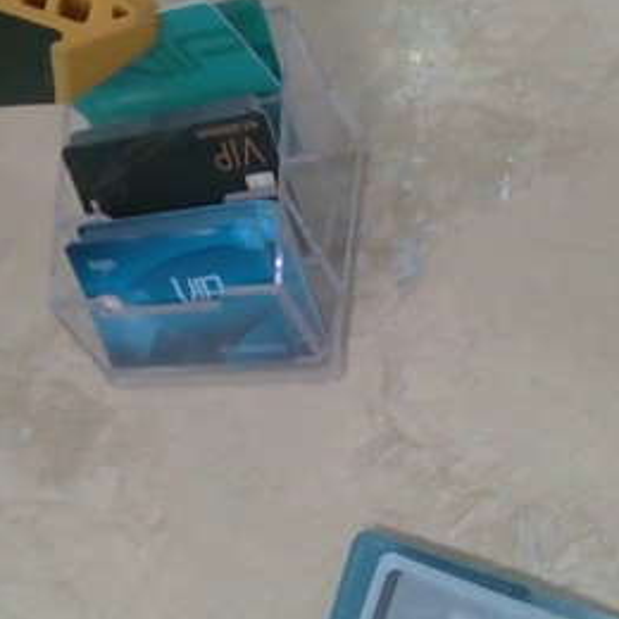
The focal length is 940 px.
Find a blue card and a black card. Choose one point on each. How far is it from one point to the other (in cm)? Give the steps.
Blue card: at (184, 263), depth ≈ 33.4 cm
Black card: at (191, 158), depth ≈ 33.5 cm
Offset in the image plane ≈ 3.7 cm
Depth offset = 33.5 − 33.4 = 0.1 cm
Total distance = √(offset in the image plane² + depth offset²) = √(3.7² + 0.1²) = 3.7 cm
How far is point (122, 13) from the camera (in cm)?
29.1
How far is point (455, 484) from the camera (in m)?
0.30
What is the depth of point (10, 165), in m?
0.48
